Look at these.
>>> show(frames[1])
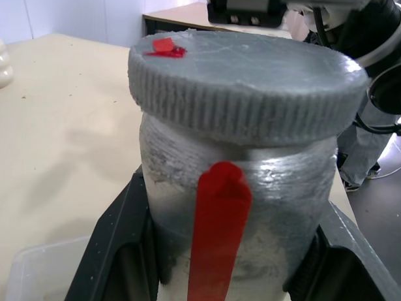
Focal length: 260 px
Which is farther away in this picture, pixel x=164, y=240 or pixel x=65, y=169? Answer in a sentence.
Pixel x=65, y=169 is farther.
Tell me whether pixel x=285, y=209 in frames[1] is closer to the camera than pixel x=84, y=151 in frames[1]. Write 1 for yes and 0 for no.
1
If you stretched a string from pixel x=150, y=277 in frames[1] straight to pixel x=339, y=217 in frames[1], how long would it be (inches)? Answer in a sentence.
It's about 2.0 in.
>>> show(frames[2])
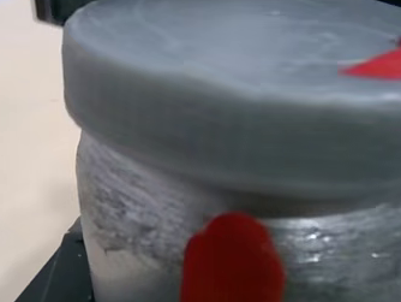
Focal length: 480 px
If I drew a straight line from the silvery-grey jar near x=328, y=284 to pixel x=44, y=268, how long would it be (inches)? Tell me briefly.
1.6 in or so.
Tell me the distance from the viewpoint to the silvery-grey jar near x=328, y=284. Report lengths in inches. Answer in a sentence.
It's roughly 2.1 in from the lens.
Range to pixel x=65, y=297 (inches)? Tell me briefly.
Estimated at 2.5 in.
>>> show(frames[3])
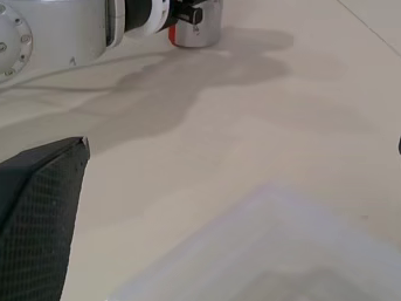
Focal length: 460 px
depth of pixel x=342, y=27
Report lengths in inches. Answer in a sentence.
Its depth is about 19.2 in.
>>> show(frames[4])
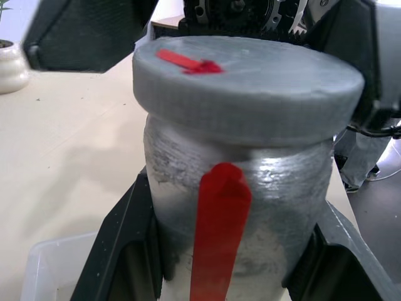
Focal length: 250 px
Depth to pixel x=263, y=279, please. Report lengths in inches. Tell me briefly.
Estimated at 2.4 in.
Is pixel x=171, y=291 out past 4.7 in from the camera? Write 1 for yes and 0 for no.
0
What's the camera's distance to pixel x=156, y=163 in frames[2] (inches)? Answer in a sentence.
I'd say 2.1 in.
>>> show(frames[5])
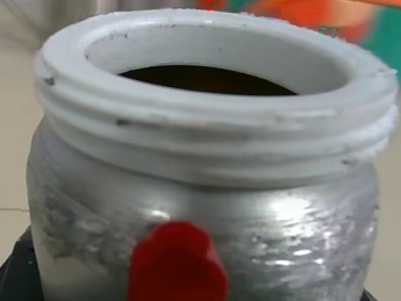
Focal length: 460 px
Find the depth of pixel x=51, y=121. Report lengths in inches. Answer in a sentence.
Pixel x=51, y=121 sits about 2.2 in away.
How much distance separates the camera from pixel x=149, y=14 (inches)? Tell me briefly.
About 2.7 in from the camera.
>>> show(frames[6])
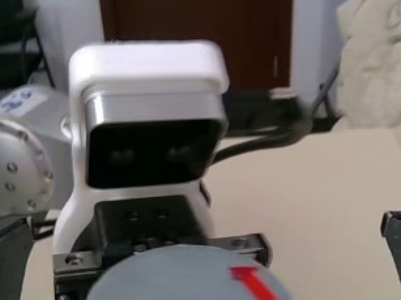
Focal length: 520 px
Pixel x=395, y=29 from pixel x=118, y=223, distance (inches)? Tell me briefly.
Estimated: 42.0 in.
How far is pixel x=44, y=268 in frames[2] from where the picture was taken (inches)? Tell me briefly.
Depth: 2.7 in.
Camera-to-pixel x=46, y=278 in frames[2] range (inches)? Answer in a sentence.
It's 2.7 in away.
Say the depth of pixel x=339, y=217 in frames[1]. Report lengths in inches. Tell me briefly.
Roughly 2.6 in.
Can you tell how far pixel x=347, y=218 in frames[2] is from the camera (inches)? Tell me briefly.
2.1 in.
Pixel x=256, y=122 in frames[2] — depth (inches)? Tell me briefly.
2.1 in or so.
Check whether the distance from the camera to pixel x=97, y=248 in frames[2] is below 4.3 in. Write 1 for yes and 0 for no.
1
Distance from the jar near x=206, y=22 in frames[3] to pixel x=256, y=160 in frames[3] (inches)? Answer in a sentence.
My estimate is 6.7 in.
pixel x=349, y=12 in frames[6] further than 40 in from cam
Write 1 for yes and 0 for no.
1
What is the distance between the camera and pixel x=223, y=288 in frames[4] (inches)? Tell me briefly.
Estimated at 2.5 in.
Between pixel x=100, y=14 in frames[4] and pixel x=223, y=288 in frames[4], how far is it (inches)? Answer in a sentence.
I get 3.0 in.
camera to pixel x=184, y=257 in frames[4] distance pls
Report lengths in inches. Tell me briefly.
Roughly 2.4 in.
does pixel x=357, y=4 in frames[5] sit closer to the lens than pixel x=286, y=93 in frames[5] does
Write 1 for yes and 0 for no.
0
